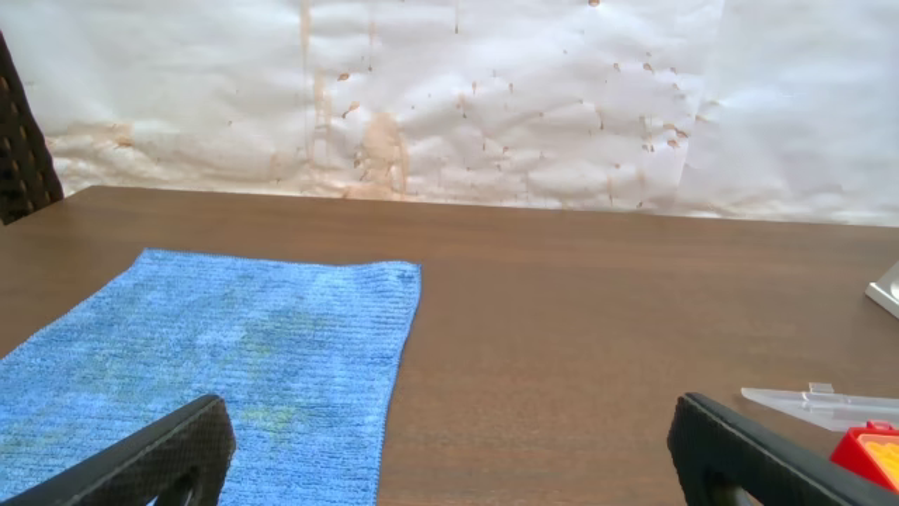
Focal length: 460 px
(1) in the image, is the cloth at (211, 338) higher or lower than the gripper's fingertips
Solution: The cloth at (211, 338) is higher in the image.
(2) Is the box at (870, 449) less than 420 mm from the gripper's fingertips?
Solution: yes
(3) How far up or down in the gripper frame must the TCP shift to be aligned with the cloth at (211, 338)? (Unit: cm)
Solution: It's 14.7 cm down in the gripper's frame.
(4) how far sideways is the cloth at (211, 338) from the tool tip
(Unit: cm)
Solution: Roughly 19.7 cm to the left.
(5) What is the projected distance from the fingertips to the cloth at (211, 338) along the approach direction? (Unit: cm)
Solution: 21.1 cm.
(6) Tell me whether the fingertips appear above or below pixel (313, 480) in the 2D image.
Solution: The fingertips appear above pixel (313, 480) in the 2D image.
